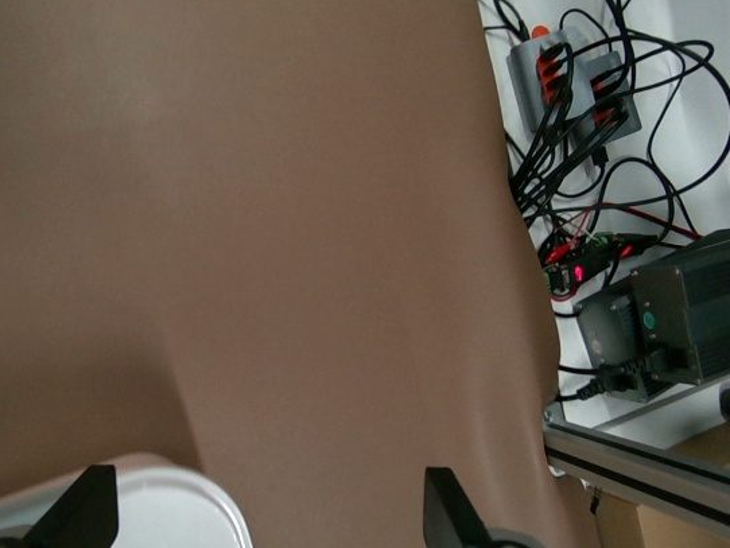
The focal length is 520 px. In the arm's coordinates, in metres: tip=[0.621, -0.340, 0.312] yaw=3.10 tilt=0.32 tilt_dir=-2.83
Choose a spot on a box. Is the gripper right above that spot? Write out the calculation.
Box: at (158, 543)
Going straight down, the gripper lands at: (189, 375)
Error right in the image ≈ -0.032 m
Error up in the image ≈ -0.081 m
Image right, in the arm's axes = (cos(yaw), sin(yaw)) = (cos(3.10), sin(3.10)) = (-0.999, 0.042)
Image up, in the arm's axes = (-sin(yaw), cos(yaw)) = (-0.042, -0.999)
Move = error right · image right + error up · image up = -0.032 · (-0.999, 0.042) + (-0.081) · (-0.042, -0.999) = (0.035, 0.080) m
Target = tip + move = (0.621, -0.340) + (0.035, 0.080) = (0.656, -0.260) m
Length of the move = √(0.035² + 0.080²) = 0.087 m
Lined up (within 0.02 m)? 0.087 ≥ 0.02, so no
